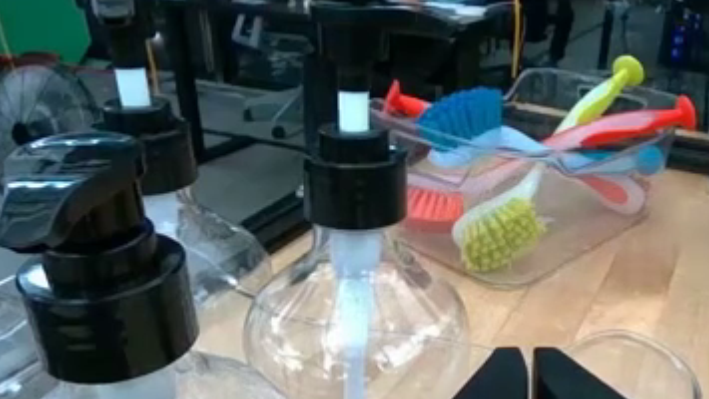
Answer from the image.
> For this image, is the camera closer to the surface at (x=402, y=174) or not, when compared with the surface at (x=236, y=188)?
yes
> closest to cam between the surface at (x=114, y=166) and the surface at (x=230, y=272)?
surface at (x=114, y=166)
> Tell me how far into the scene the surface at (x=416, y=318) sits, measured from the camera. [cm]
20.0
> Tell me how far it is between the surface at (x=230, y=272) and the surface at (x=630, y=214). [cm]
40.7
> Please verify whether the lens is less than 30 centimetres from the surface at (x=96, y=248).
yes
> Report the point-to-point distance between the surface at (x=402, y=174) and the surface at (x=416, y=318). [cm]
4.6
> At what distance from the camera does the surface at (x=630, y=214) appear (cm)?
54.3
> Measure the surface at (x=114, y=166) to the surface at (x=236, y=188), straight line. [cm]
298.5
